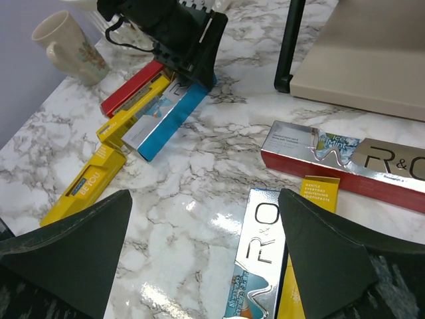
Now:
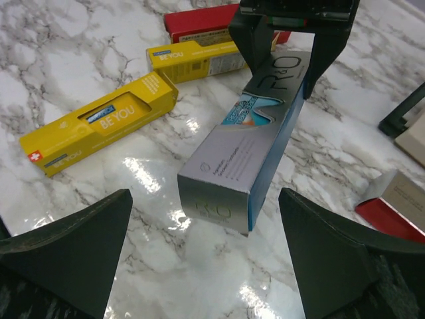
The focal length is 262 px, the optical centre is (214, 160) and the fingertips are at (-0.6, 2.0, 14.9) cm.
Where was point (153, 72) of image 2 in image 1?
[102, 145]
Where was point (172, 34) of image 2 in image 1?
[107, 114]
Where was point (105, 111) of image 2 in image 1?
[80, 183]
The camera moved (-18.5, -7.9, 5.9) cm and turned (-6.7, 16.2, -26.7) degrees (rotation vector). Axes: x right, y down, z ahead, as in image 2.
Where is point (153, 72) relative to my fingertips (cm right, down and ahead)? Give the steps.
In image 1: (102, 145)
Lens distortion: small
Without the rotation = (102, 145) rotated by (6.7, -16.2, 26.7) degrees = (30, 30)
Parallax in x = 30 − 153 = -123 px
Pixels from centre = 30 − 214 = -184 px
Depth = (focal length × move right − pixels from centre × move ahead) ÷ parallax = (262 × (-18.5) − (-184) × 5.9) ÷ (-123) = (-4847 − (-1085.6)) ÷ (-123) = -3761.4 ÷ (-123) = 30.6 cm
Right of the camera = (x − centre x) × depth ÷ focal length = (153 − 214) × 30.6 ÷ 262 = -7.1 cm
Down from the camera = (y − centre y) × depth ÷ focal length = (72 − 160) × 30.6 ÷ 262 = -10.3 cm
From the fingertips = (right, down, depth) − fingertips = (-7.1, -10.3, 30.6) − (-0.6, 2.0, 14.9) = (-6.5, -12.3, 15.7) cm
Is that point where the fingertips would close? no
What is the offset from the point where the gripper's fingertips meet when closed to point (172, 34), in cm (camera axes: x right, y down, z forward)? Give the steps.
In image 1: (107, 114)
Lens distortion: small
Without the rotation = (107, 114) rotated by (6.7, -16.2, 26.7) degrees = (52, 0)
Parallax in x = 52 − 172 = -120 px
Pixels from centre = 52 − 214 = -162 px
Depth = (focal length × move right − pixels from centre × move ahead) ÷ parallax = (262 × (-18.5) − (-162) × 5.9) ÷ (-120) = (-4847 − (-955.8)) ÷ (-120) = -3891.2 ÷ (-120) = 32.4 cm
Right of the camera ≈ -5.2 cm
Down from the camera ≈ -15.8 cm
From the fingertips = (right, down, depth) − fingertips = (-5.2, -15.8, 32.4) − (-0.6, 2.0, 14.9) = (-4.6, -17.8, 17.5) cm
Is that point where the fingertips would close? no
